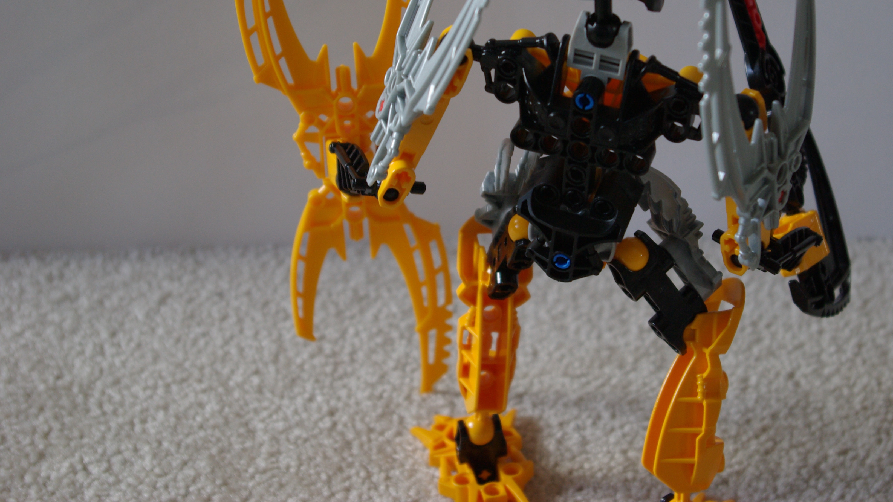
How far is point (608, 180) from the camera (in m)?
0.446
